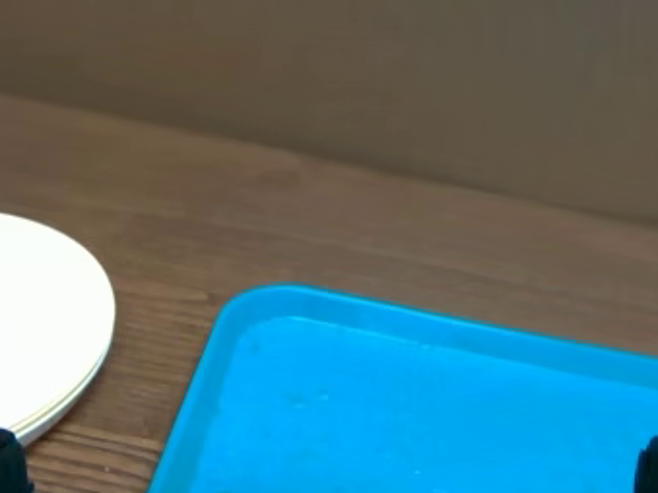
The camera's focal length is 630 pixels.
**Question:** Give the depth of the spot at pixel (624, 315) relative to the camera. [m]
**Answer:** 0.468 metres from the camera.

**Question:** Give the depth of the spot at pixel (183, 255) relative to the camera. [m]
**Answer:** 0.434 metres from the camera.

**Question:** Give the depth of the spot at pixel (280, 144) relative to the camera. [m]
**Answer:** 0.638 metres from the camera.

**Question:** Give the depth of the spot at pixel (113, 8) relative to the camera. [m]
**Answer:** 0.583 metres from the camera.

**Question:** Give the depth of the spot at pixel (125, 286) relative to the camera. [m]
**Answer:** 0.392 metres from the camera.

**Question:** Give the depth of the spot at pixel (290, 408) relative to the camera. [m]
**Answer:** 0.325 metres from the camera.

